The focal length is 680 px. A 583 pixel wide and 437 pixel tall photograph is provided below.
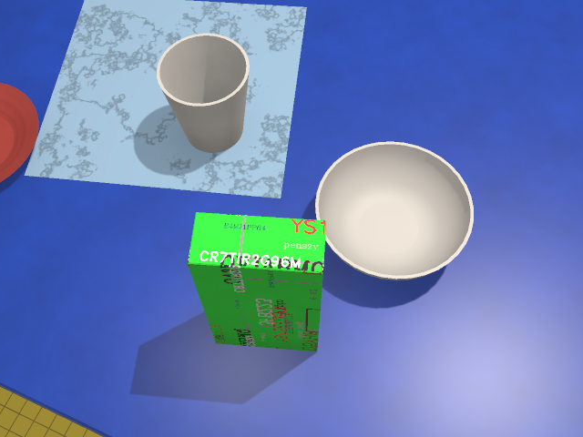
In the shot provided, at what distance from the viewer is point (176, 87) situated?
680mm

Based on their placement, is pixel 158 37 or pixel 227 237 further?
pixel 158 37

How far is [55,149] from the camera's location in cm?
71.3

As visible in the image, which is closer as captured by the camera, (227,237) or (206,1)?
(227,237)

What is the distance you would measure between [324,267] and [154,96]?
10.87 inches

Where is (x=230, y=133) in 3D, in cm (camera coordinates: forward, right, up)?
(68.3, -6.1, 8.6)

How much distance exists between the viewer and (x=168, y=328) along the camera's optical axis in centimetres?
61.9

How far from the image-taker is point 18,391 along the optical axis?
59.3 centimetres

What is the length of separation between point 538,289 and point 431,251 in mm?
102

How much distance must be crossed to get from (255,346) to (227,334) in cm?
3.6

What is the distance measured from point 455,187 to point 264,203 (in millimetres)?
184

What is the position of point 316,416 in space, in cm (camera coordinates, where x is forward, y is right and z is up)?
(58.1, 2.1, -16.9)

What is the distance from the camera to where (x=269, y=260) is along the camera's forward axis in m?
0.455

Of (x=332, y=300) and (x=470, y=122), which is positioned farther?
(x=470, y=122)

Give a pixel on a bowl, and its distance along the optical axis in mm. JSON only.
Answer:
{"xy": [394, 210], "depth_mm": 669}

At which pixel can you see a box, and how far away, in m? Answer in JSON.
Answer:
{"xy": [260, 279], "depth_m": 0.468}

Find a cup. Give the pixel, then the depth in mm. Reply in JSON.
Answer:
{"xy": [206, 81], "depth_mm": 703}

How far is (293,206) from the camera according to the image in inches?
26.66

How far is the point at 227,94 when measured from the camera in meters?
0.713

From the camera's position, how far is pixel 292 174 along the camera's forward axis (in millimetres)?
695
